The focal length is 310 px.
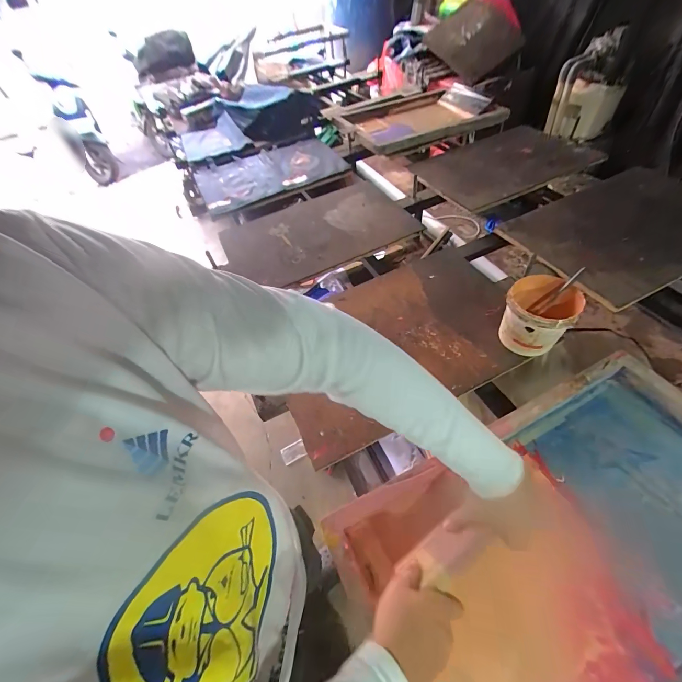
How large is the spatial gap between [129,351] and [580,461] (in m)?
0.682

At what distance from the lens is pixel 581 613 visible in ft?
1.393

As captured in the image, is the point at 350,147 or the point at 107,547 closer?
the point at 107,547

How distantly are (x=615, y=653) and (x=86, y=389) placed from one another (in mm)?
656

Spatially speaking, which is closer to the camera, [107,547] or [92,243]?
[107,547]

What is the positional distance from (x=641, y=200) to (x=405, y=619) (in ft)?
4.256

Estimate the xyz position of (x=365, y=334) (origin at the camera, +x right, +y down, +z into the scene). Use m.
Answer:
(0.027, -0.007, 0.346)

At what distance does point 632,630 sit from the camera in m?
0.410

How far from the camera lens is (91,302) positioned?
0.596 ft

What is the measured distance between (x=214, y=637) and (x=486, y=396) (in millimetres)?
643

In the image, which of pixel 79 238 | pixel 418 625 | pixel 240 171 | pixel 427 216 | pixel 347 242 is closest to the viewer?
pixel 79 238

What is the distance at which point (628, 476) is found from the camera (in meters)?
0.520

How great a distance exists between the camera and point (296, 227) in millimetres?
1104

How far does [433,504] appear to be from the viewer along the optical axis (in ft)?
1.699

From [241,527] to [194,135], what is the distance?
203.1 cm

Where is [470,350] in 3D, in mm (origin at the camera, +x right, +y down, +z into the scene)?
(292, 22, 706)

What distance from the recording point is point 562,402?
59.2cm

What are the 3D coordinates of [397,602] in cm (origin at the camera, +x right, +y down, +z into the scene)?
(6.4, 29.7, 35.5)

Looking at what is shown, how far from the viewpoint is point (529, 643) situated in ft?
1.338

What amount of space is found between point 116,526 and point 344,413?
481 millimetres

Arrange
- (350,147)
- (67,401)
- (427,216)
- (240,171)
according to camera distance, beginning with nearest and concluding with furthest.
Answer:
(67,401)
(240,171)
(350,147)
(427,216)

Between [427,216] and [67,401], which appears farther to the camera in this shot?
[427,216]

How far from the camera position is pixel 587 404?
0.601m
